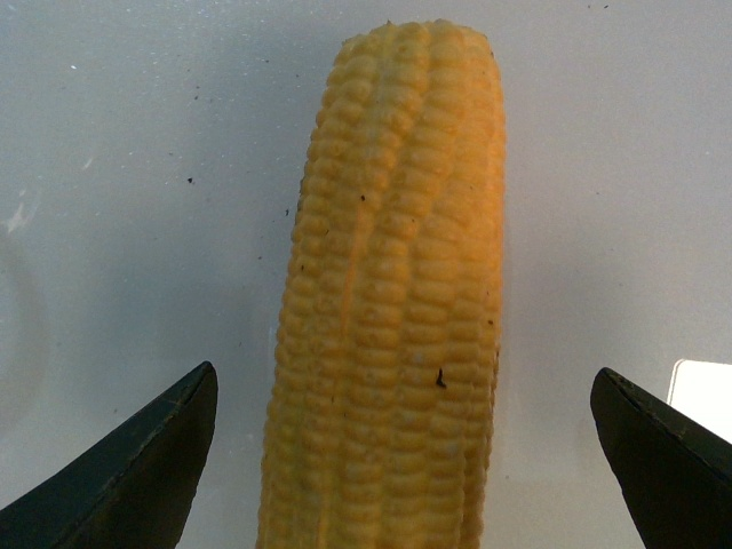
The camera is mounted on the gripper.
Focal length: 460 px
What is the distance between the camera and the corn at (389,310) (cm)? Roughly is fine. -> Approximately 8 cm.
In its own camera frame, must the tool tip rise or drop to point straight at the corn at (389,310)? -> Up.
